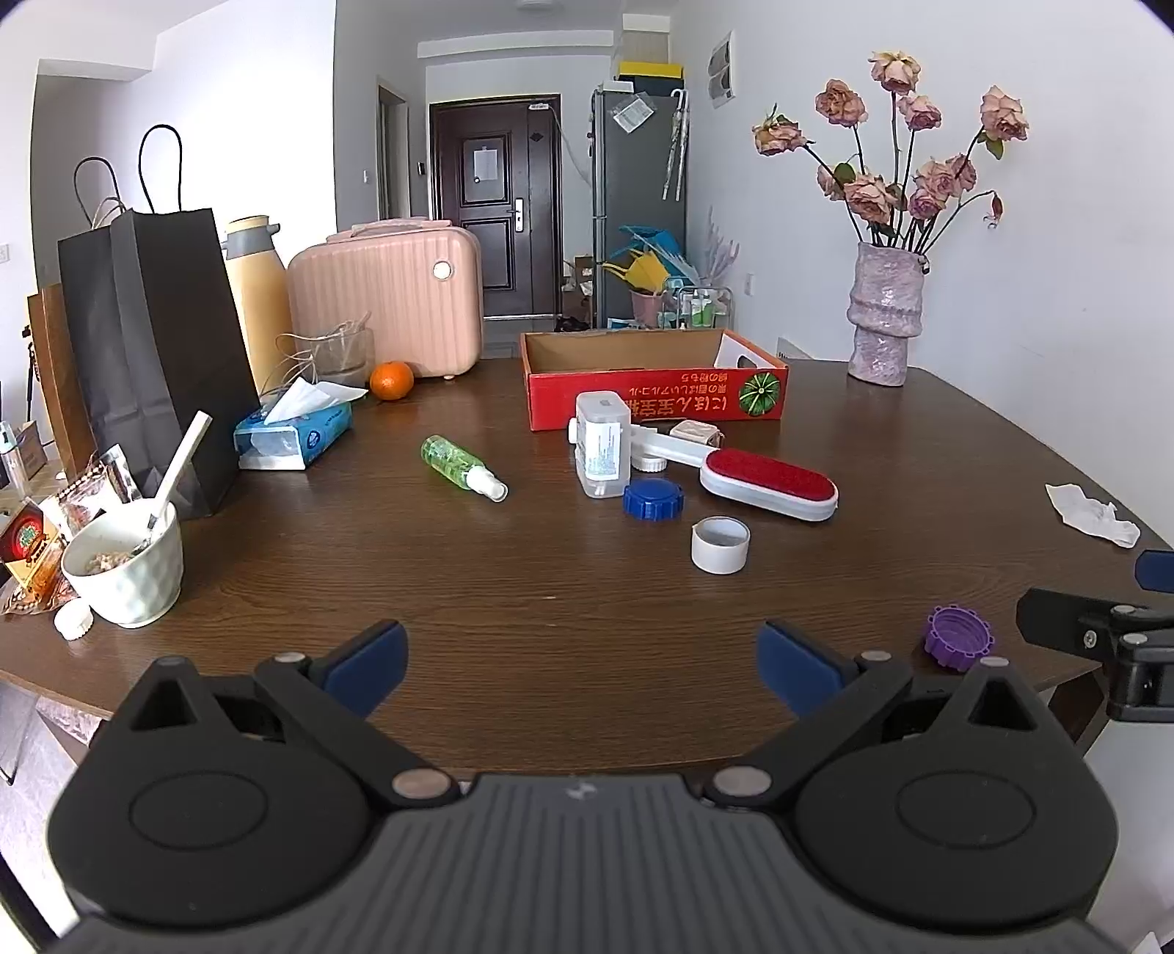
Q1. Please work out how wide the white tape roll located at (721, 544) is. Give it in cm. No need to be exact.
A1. 5 cm

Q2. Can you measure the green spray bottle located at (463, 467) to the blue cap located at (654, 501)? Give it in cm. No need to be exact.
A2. 18 cm

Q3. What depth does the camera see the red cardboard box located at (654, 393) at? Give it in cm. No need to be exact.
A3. 65 cm

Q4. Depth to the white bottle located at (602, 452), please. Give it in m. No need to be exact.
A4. 0.49 m

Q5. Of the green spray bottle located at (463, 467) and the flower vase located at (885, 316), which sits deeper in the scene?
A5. The flower vase

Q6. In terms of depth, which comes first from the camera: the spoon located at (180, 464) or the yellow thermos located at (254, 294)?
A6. The spoon

